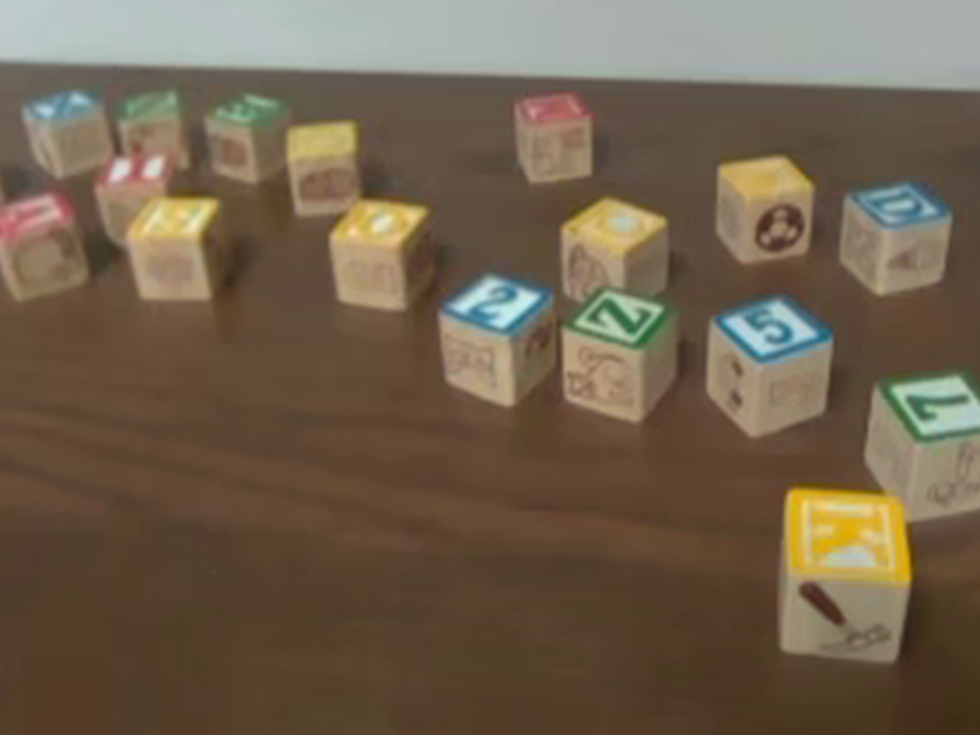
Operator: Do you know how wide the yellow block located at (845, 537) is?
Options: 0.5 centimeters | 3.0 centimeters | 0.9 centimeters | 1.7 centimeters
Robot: 3.0 centimeters
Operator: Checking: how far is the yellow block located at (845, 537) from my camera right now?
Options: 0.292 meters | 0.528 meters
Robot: 0.292 meters
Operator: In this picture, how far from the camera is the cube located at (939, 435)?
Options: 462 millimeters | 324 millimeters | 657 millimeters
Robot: 324 millimeters
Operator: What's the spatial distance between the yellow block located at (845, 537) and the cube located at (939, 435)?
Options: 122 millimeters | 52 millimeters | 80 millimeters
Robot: 52 millimeters
